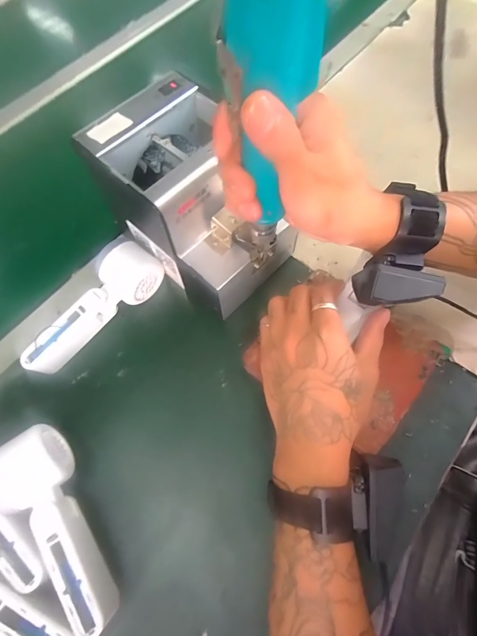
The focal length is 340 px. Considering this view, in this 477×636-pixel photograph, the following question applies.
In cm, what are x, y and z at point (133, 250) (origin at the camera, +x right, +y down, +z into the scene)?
(-11.0, -7.1, 35.1)

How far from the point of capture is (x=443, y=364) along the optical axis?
0.35 metres

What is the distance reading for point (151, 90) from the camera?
308mm

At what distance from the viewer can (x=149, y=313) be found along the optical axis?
1.320 feet

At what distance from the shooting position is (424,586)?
375 mm

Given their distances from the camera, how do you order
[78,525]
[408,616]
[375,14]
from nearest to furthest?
1. [78,525]
2. [408,616]
3. [375,14]

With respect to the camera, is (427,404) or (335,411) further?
(427,404)

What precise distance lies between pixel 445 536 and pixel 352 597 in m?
0.24

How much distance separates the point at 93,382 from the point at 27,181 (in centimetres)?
40.4

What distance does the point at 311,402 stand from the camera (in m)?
0.25

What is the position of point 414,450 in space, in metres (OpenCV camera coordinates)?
(0.166, 0.125, 0.316)

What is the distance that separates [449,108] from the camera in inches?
20.02

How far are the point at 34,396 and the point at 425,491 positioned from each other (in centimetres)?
39.0

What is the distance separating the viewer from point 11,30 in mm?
1100

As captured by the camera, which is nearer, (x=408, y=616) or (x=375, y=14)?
(x=408, y=616)

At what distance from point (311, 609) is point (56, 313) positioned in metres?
0.37

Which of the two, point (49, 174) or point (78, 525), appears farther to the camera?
point (49, 174)

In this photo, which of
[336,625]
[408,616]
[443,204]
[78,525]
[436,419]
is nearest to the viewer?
[336,625]

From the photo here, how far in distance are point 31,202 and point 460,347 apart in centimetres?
67.0

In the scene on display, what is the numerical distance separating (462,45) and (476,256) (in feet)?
1.67

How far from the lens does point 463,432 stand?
0.33m

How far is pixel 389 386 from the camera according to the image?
0.30 m

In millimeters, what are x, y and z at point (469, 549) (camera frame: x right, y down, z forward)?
(256, 257, 371)
